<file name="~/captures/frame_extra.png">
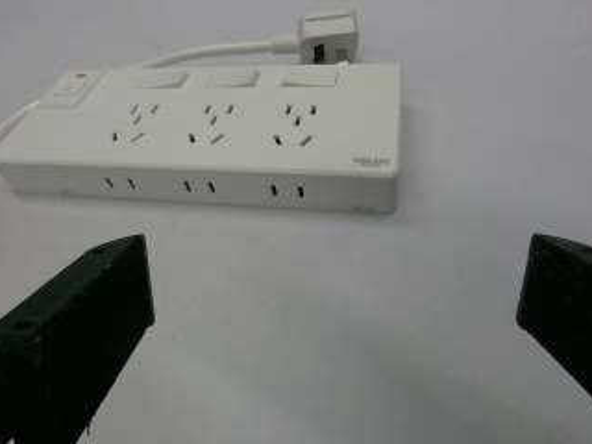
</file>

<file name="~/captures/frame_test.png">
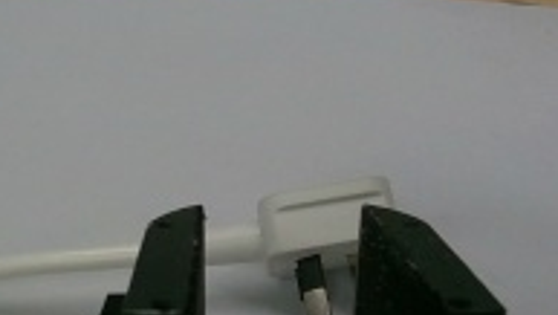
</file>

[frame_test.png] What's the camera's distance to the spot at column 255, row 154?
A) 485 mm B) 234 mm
B)

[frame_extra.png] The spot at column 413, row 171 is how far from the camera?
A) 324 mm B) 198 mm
B)

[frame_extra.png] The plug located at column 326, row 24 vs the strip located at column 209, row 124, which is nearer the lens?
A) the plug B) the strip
B)

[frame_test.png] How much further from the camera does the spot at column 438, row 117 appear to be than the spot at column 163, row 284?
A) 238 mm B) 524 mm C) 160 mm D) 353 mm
C)

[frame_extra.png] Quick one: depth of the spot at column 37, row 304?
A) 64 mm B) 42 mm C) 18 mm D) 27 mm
A)

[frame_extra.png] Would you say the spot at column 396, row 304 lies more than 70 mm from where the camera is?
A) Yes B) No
A)

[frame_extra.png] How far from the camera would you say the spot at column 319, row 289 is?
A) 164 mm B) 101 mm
A)

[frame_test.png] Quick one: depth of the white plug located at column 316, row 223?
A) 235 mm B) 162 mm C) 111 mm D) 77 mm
B)

